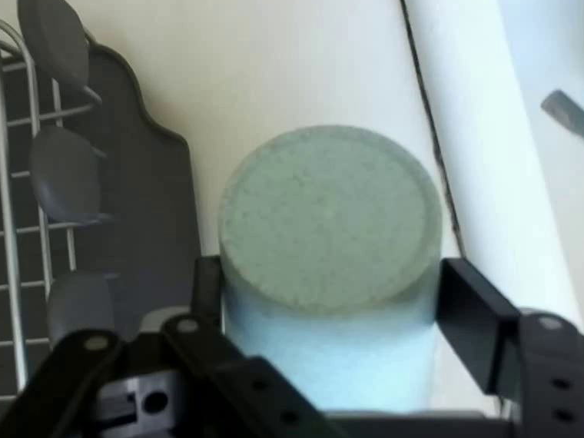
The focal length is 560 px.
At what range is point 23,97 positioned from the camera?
0.30 meters

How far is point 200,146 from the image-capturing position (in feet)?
1.10

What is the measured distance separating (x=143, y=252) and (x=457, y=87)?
192 millimetres

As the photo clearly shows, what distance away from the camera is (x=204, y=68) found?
335 millimetres

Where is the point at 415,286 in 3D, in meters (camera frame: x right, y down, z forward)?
(0.029, 0.016, 0.140)

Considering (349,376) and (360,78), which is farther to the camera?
(360,78)

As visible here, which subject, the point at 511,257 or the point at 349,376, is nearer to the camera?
the point at 349,376

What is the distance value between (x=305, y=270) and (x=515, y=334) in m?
0.05

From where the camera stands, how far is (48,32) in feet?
0.71

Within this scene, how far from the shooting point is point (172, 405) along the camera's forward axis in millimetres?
116

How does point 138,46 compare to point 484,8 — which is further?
point 138,46

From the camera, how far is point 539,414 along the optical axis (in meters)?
0.09

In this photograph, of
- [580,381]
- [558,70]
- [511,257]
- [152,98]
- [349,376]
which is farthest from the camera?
[558,70]

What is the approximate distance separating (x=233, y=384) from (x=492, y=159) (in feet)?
0.79

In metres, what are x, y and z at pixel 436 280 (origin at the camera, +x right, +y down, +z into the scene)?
(0.037, 0.016, 0.150)

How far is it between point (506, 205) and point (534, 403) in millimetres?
218

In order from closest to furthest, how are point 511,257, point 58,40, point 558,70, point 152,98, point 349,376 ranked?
point 349,376
point 58,40
point 511,257
point 152,98
point 558,70

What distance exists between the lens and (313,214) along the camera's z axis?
0.15m

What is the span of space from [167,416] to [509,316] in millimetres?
79

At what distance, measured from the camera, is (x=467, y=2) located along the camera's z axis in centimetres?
30.4

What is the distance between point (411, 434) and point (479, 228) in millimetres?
224

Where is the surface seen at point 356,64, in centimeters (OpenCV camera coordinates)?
(3.5, -8.6, 32.2)

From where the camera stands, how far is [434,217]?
0.15m
